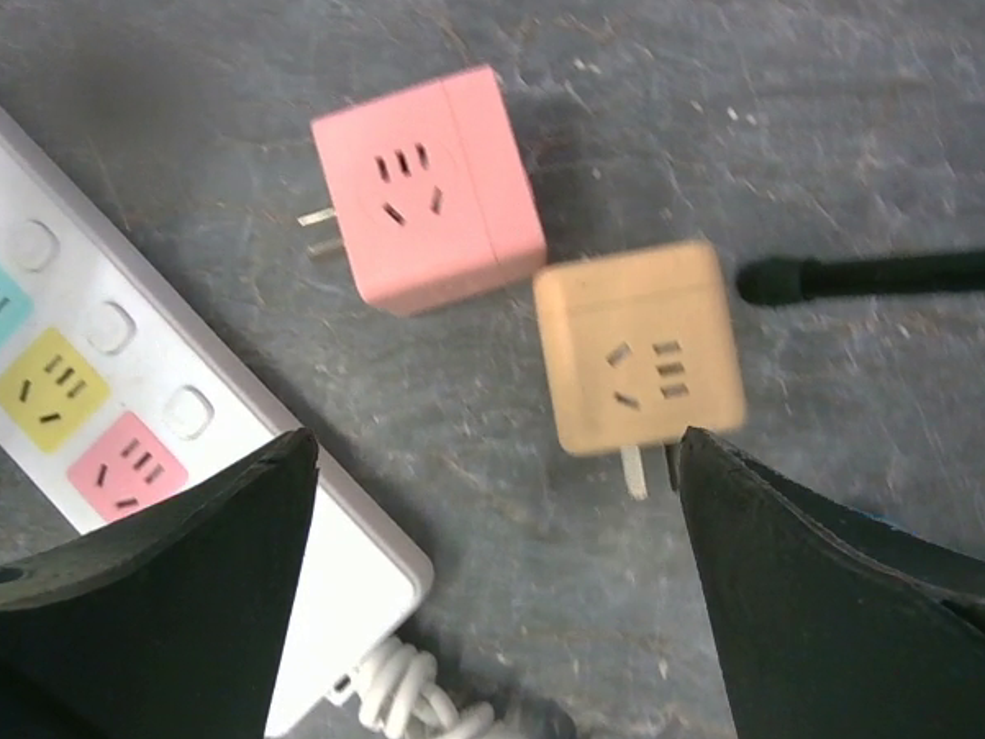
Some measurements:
(1) To come at the power strip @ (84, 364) from its side facing away from the gripper, should you approach it from its left or right, in the camera's view?
a) left
b) right
Solution: a) left
(2) If the tan cube adapter were nudged slightly to the left from the camera's view, would the tan cube adapter and the power strip end up closer together or further apart?
a) further apart
b) closer together
Solution: b) closer together
(3) To tap the tan cube adapter on the edge nearest to the gripper, which edge should the gripper aim for, left or right as seen by the camera?
a) left
b) right
Solution: a) left
